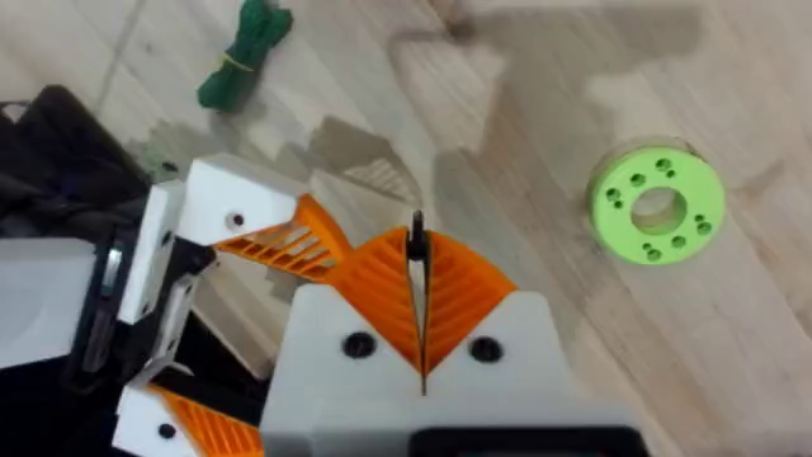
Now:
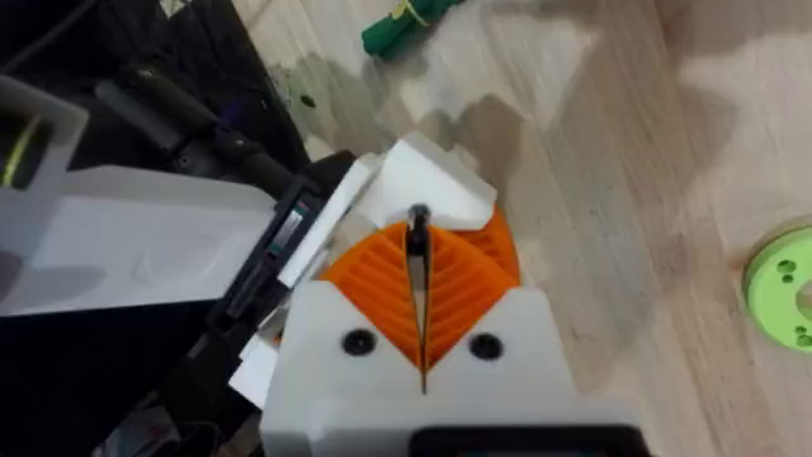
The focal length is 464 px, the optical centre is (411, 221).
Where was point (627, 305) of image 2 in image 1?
[509, 271]
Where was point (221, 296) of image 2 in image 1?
[69, 351]
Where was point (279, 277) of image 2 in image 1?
[119, 317]
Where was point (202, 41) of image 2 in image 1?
[52, 137]
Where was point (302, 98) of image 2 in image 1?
[164, 165]
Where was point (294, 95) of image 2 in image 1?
[156, 165]
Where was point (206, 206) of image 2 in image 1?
[7, 263]
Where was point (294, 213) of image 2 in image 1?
[114, 252]
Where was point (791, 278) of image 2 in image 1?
[620, 203]
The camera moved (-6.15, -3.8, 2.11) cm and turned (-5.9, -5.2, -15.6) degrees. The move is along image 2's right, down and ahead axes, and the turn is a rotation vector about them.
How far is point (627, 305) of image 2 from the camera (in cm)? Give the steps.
Same point in image 1: (509, 271)
Lens distortion: small
Without the rotation = (509, 271) rotated by (5.9, 5.2, 15.6) degrees = (541, 255)
Parallax in x = 541 - 627 = -86 px
Pixels from centre = 541 - 411 = 130 px
Depth = (focal length * move right - pixels from centre * move ahead) / parallax = (464 * (-6.15) - 130 * 2.11) / (-86) = (-2853.6 - 274.3) / (-86) = -3127.9 / (-86) = 36.4 cm
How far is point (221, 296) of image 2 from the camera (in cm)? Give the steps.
Same point in image 1: (69, 351)
Lens distortion: small
Without the rotation = (69, 351) rotated by (5.9, 5.2, 15.6) degrees = (119, 212)
Parallax in x = 119 - 221 = -102 px
Pixels from centre = 119 - 411 = -292 px
Depth = (focal length * move right - pixels from centre * move ahead) / parallax = (464 * (-6.15) - (-292) * 2.11) / (-102) = (-2853.6 - (-616.12)) / (-102) = -2237.48 / (-102) = 21.9 cm
